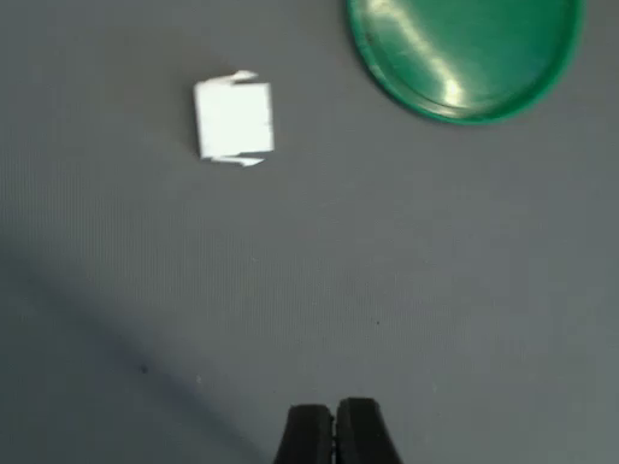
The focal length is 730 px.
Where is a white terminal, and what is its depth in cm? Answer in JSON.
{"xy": [233, 122], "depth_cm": 24.4}
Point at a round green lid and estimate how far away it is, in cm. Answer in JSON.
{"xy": [465, 36], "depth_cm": 26.7}
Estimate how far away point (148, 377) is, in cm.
26.0
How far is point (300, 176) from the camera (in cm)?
26.2
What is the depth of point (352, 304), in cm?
27.2
